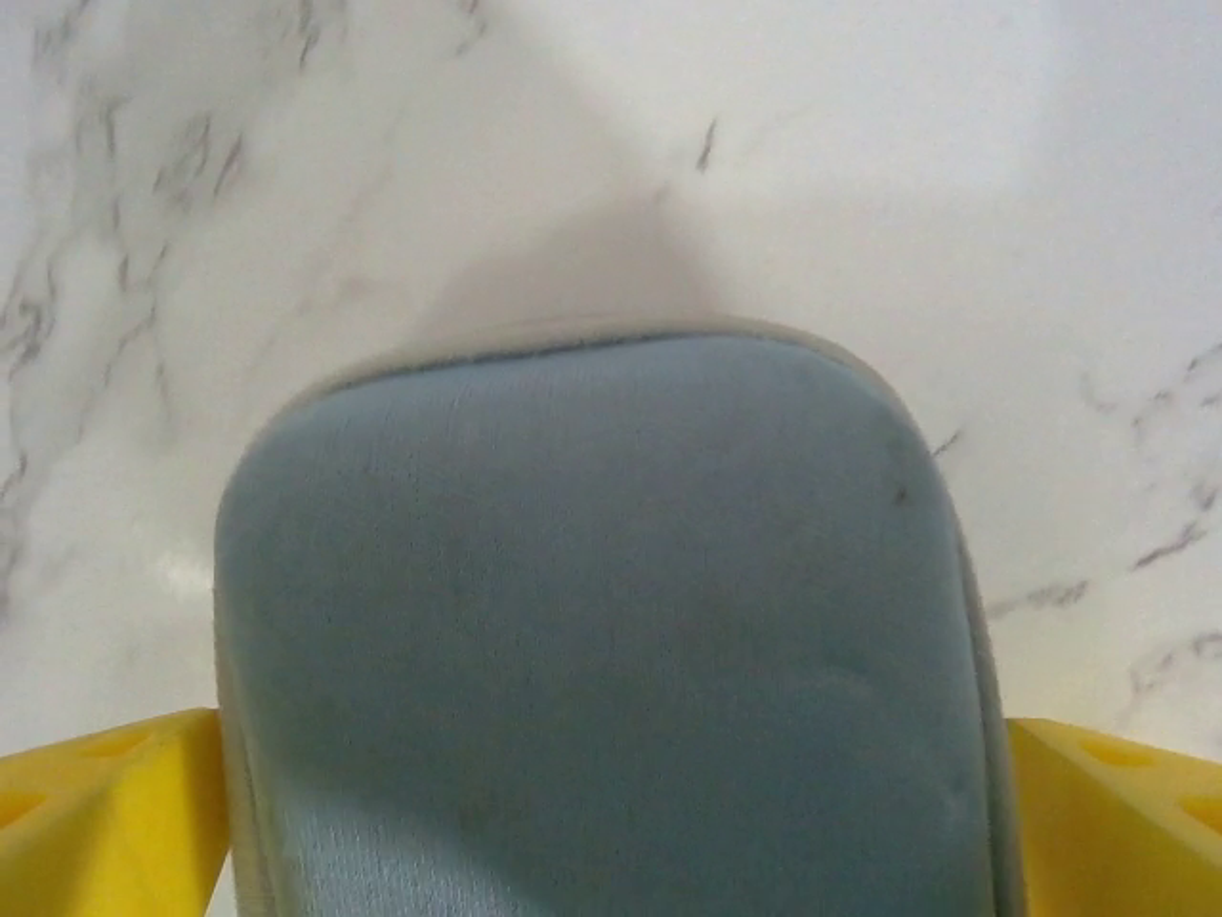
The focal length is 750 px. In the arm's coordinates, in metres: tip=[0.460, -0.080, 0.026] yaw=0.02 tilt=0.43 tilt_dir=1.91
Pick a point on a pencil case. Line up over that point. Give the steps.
Pencil case: pixel (611, 631)
Spot straight below the gripper: (615, 754)
Offset right in the image ≈ 0.001 m
Offset up in the image ≈ 0.019 m
Image right, in the arm's axes = (cos(yaw), sin(yaw)) = (cos(0.02), sin(0.02)) = (1.000, 0.020)
Image up, in the arm's axes = (-sin(yaw), cos(yaw)) = (-0.020, 1.000)
Move = offset right × image right + offset up × image up = 0.001 × (1.000, 0.020) + 0.019 × (-0.020, 1.000) = (0.001, 0.019) m
New position = tip + move = (0.460, -0.080) + (0.001, 0.019) = (0.461, -0.061) m
Length of the move = √(0.001² + 0.019²) = 0.019 m
Already lined up (within 0.02 m)? 0.019 < 0.02, so yes
